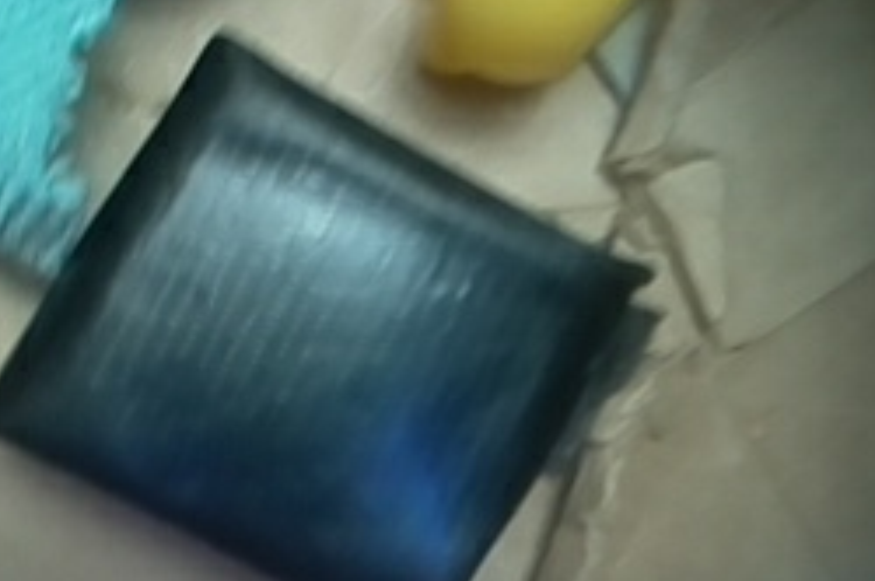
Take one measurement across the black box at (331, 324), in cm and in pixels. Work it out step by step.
Real size: about 4.2 cm
Endpoints: (207, 544), (428, 155)
Size in the image = sqrt((428 - 207)^2 + (544 - 155)^2) = 447 px
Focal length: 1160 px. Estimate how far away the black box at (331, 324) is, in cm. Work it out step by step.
Depth = focal length * real size / size in the image = 1160 * 4.2 / 447 = 10.9 cm
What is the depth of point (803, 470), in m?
0.136
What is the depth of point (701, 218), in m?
0.134
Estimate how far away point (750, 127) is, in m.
0.135
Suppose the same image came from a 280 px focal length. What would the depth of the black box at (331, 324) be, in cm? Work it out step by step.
Depth = focal length * real size / size in the image = 280 * 4.2 / 447 = 2.6 cm
